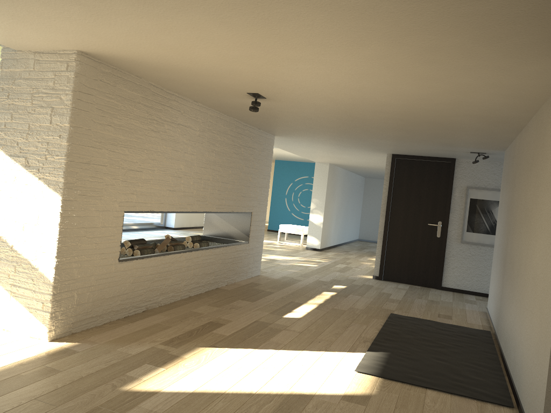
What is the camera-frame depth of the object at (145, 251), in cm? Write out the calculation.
Edge pixels: (133, 252), (155, 249)
Real size across the line of sight ~ 21.3 cm
Size in the image = sqrt((155 - 133)**2 + (252 - 249)**2) = 22 px
Focal length ~ 480 px
Distance from the camera = focal length * real size / size in the image = 480 * 21.3 / 22 = 464.7 cm
